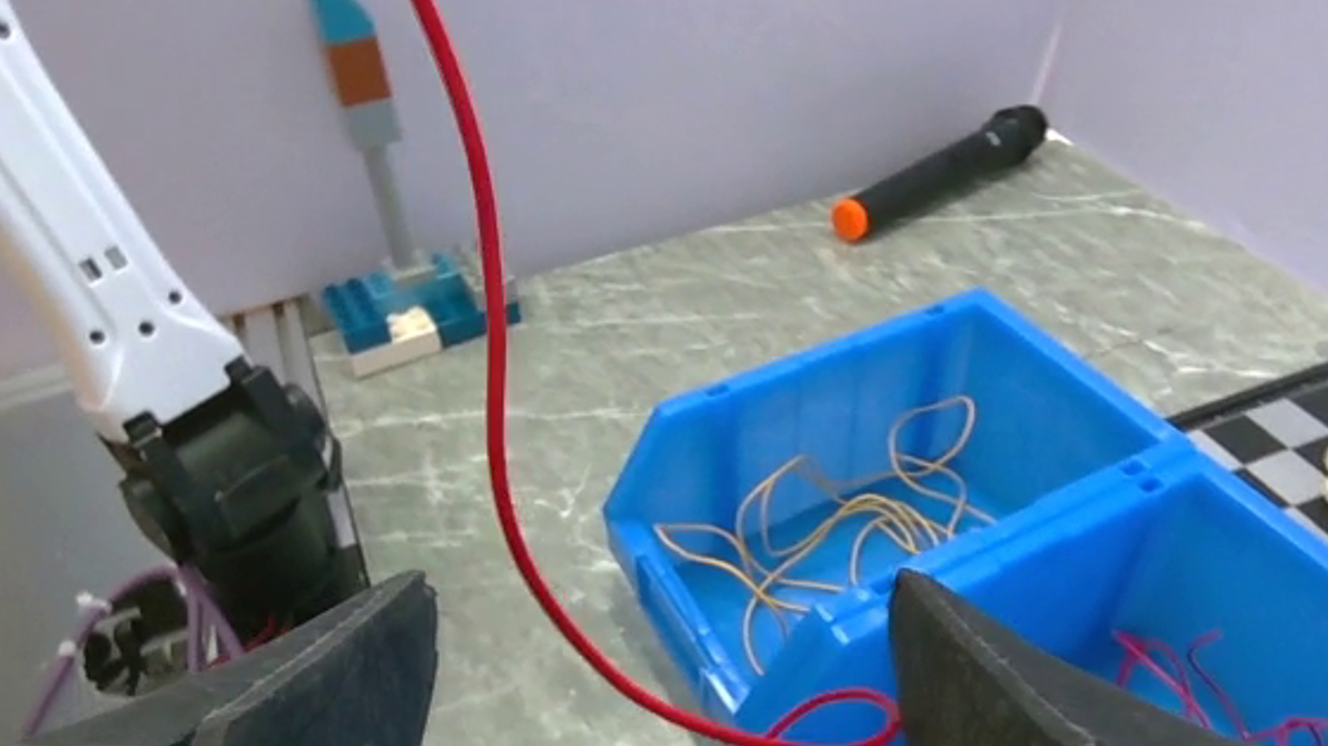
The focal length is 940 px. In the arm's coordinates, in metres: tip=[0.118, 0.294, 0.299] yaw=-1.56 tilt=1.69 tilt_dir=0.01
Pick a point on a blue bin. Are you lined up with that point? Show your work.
Blue bin: at (1053, 431)
Going straight down, the gripper lands: below the image
Gap right in the image ≈ 0.177 m
Gap up in the image ≈ 0.279 m
Image right, in the arm's axes = (cos(yaw), sin(yaw)) = (cos(-1.56), sin(-1.56)) = (0.011, -1.000)
Image up, in the arm's axes = (-sin(yaw), cos(yaw)) = (1.000, 0.011)
Move = gap right × image right + gap up × image up = 0.177 × (0.011, -1.000) + 0.279 × (1.000, 0.011) = (0.281, -0.174) m
Goal = tip + move = (0.118, 0.294) + (0.281, -0.174) = (0.399, 0.120) m
Length of the move = √(0.281² + (-0.174)²) = 0.331 m
Lined up (within 0.02 m)? 0.331 ≥ 0.02, so no
